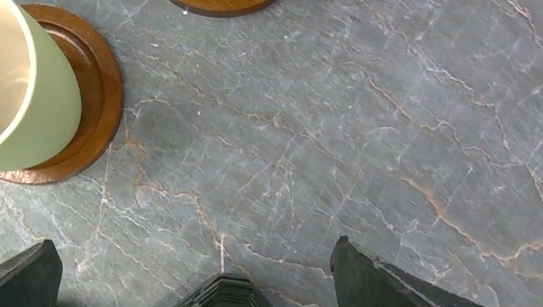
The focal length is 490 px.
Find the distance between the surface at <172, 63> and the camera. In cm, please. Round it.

Roughly 30 centimeters from the viewpoint.

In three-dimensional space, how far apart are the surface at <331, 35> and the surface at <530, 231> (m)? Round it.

Somewhere around 0.17 meters.

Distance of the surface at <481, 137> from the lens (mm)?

The camera is 319 millimeters from the surface at <481, 137>.

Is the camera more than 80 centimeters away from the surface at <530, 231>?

No.

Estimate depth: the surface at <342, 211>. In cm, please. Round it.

Depth: 31 centimeters.

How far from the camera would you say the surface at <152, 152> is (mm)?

Depth: 296 millimeters.

